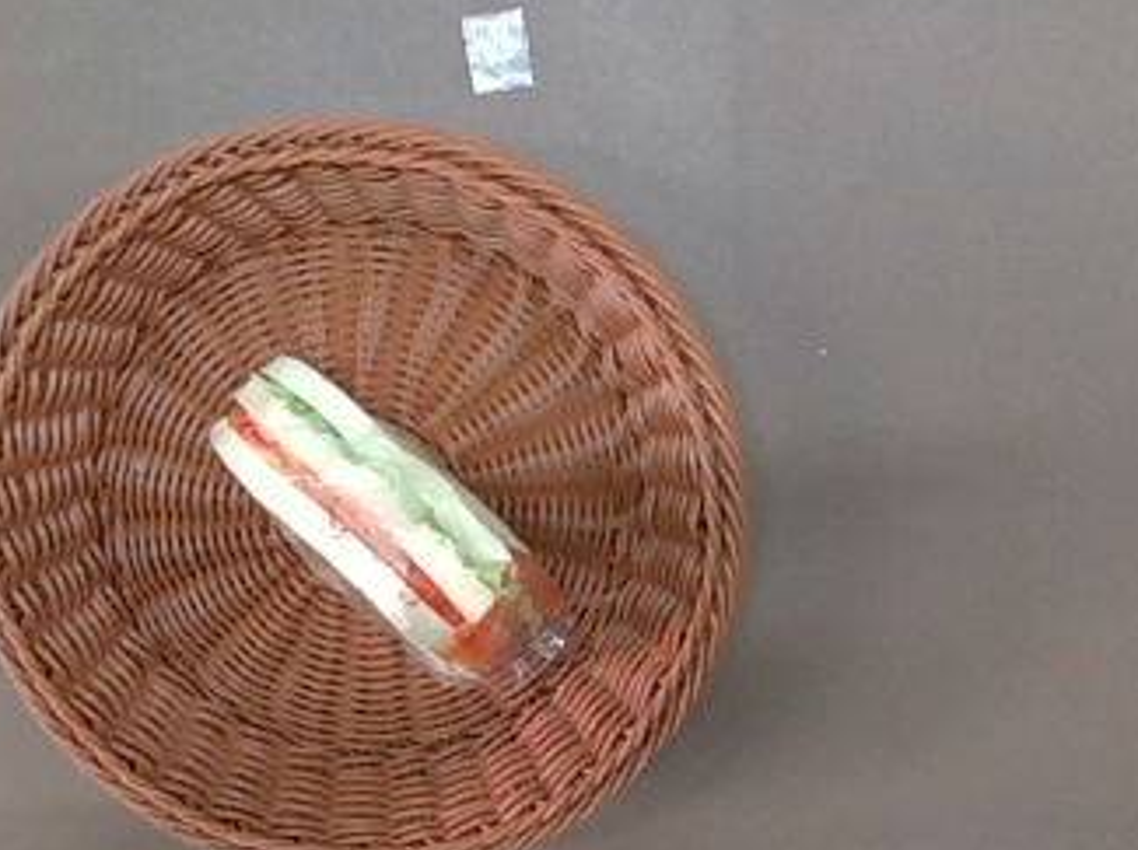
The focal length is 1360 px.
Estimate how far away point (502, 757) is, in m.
0.562
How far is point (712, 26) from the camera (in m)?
0.536
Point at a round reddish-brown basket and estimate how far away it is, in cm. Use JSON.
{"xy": [47, 540], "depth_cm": 53.2}
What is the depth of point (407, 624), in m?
0.456
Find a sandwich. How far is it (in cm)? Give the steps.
Pixel: (386, 522)
Endpoints: (340, 582), (442, 472)
Apparent size = sqrt((442 - 340)**2 + (582 - 472)**2) = 150 px
Physical size ~ 5.2 cm
Distance from the camera = focal length * physical size / apparent size = 1360 * 5.2 / 150 = 47.1 cm
